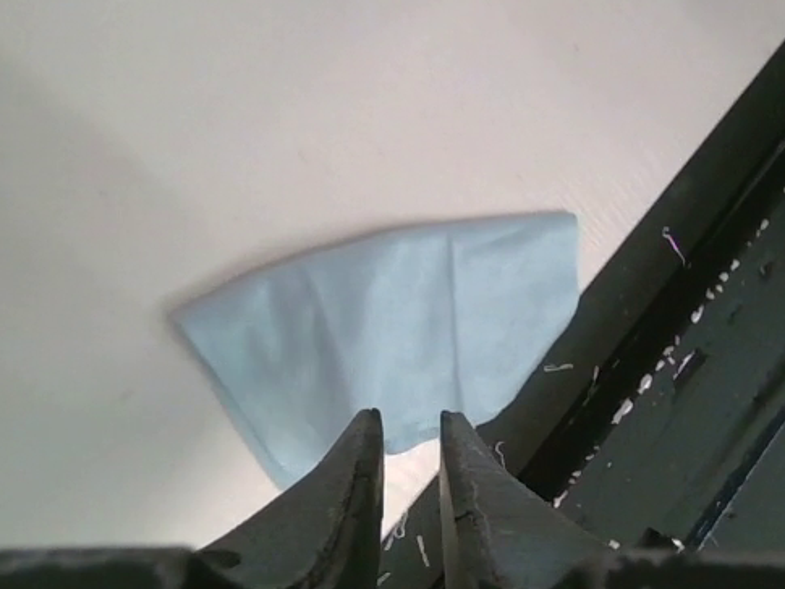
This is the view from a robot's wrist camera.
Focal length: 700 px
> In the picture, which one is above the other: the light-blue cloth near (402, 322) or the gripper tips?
the light-blue cloth near (402, 322)
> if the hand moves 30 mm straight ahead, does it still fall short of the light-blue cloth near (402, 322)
yes
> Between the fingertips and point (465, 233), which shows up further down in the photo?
the fingertips
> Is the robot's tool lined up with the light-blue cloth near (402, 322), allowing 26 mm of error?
no
